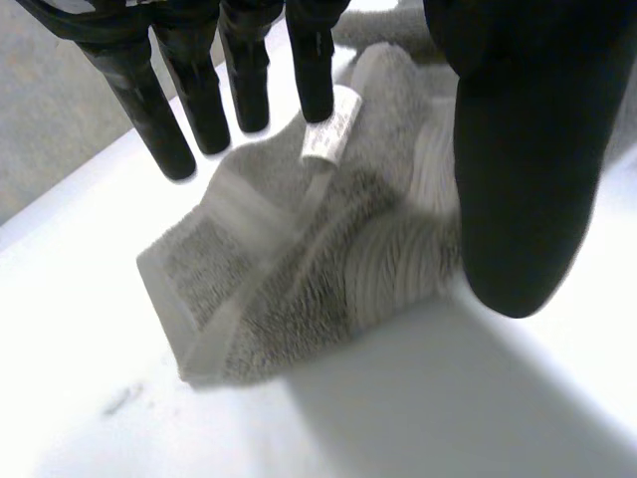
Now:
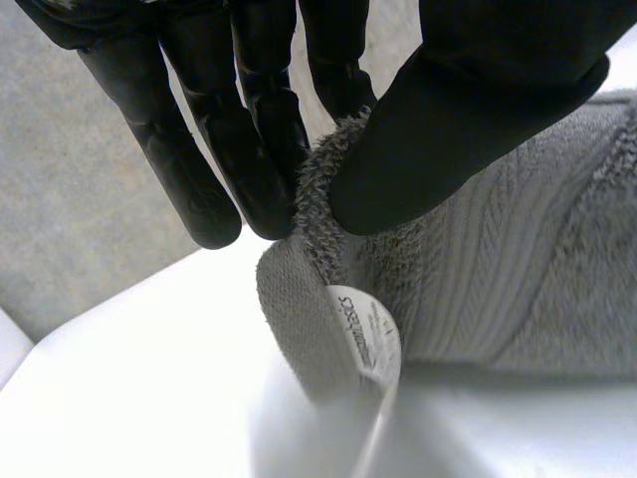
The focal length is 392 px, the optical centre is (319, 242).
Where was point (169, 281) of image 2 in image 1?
[94, 171]
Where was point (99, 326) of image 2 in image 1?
[36, 220]
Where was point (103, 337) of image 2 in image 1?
[41, 227]
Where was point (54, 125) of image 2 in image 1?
out of view
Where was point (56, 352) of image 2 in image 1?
[1, 247]
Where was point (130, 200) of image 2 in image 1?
[32, 94]
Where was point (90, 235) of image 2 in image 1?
[0, 135]
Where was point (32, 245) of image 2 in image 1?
out of view
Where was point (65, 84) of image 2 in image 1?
out of view
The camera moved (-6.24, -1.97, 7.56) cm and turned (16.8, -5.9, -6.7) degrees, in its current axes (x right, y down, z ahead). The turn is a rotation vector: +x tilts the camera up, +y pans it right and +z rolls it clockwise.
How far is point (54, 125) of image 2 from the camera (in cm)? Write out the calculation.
In image 1: out of view, so can't triangulate
Depth by eye ≈ 54.9 cm
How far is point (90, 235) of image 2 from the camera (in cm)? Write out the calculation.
In image 1: (0, 135)
Lens distortion: small
Without the rotation = (0, 135) rotated by (-16.8, 5.9, 6.7) degrees = (81, 226)
Disparity in x = 81 - 90 = -9 px, too small to triangulate
Depth by eye ≈ 60.0 cm
